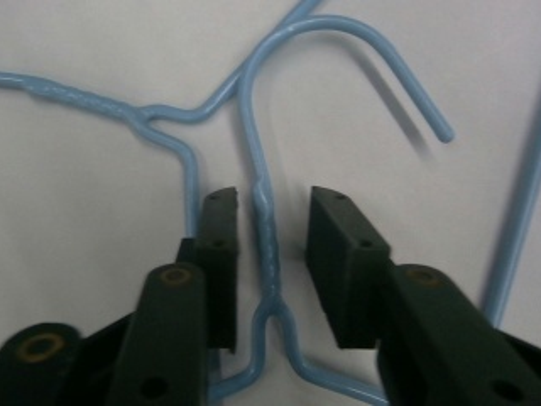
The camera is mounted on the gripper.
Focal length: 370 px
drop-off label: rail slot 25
Tell me the distance from the camera to the hook at x=372, y=38. Report lengths in cm.
Answer: 11.8 centimetres
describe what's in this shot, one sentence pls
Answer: Two dark gripper fingers are open around the neck of a blue wire hanger, with another blue hanger next to it on a pale surface.
How far is the spot at pixel x=80, y=257 located from the spot at pixel x=49, y=281 in cm?
Answer: 1.2 centimetres
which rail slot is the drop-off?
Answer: slot 25
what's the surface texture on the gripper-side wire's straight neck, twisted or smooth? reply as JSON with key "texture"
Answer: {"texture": "twisted"}
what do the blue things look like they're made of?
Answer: coated metal wire
